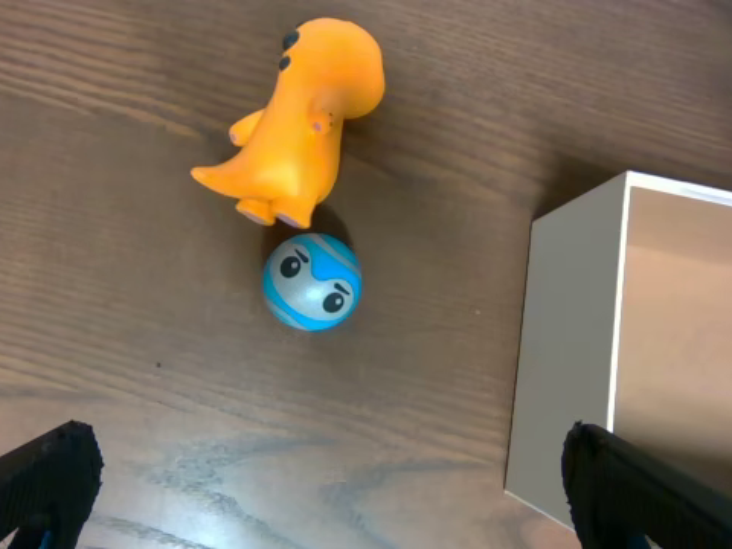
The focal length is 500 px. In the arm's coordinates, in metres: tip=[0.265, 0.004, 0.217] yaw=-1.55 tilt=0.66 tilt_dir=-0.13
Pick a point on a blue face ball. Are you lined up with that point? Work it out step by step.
Blue face ball: at (313, 276)
Spot straight below the gripper: (283, 396)
Offset right in the image ≈ 0.012 m
Offset up in the image ≈ 0.066 m
Image right, in the arm's axes = (cos(yaw), sin(yaw)) = (cos(-1.55), sin(-1.55)) = (0.021, -1.000)
Image up, in the arm's axes = (-sin(yaw), cos(yaw)) = (1.000, 0.021)
Move = offset right * image right + offset up * image up = 0.012 * (0.021, -1.000) + 0.066 * (1.000, 0.021) = (0.066, -0.011) m
New position = tip + move = (0.265, 0.004) + (0.066, -0.011) = (0.331, -0.007) m
Distance to move = sqrt(0.066^2 + (-0.011)^2) = 0.067 m
Lined up (within 0.02 m)? 0.067 >= 0.02, so no
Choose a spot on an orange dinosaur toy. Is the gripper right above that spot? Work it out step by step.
Orange dinosaur toy: at (279, 174)
Spot straight below the gripper: (283, 396)
Offset right in the image ≈ -0.007 m
Offset up in the image ≈ 0.125 m
Image right, in the arm's axes = (cos(yaw), sin(yaw)) = (cos(-1.55), sin(-1.55)) = (0.021, -1.000)
Image up, in the arm's axes = (-sin(yaw), cos(yaw)) = (1.000, 0.021)
Move = offset right * image right + offset up * image up = -0.007 * (0.021, -1.000) + 0.125 * (1.000, 0.021) = (0.125, 0.010) m
New position = tip + move = (0.265, 0.004) + (0.125, 0.010) = (0.390, 0.014) m
Distance to move = sqrt(0.125^2 + 0.010^2) = 0.125 m
Lined up (within 0.02 m)? 0.125 >= 0.02, so no
